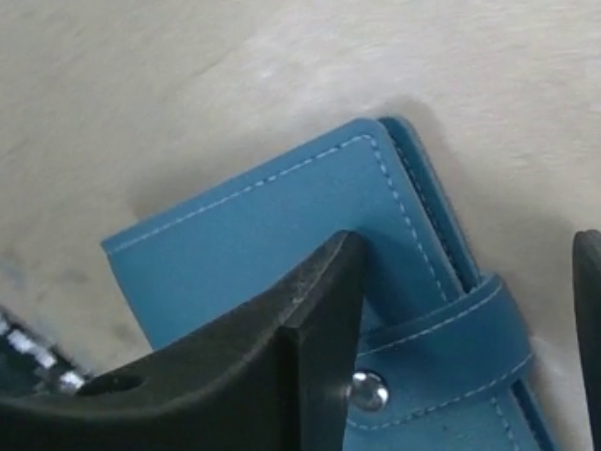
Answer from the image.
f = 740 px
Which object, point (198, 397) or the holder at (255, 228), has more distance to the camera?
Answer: holder at (255, 228)
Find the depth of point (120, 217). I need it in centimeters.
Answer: 19.6
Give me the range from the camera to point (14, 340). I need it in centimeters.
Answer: 22.0
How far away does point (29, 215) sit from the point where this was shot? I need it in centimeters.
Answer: 20.7
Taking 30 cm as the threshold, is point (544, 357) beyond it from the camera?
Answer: No
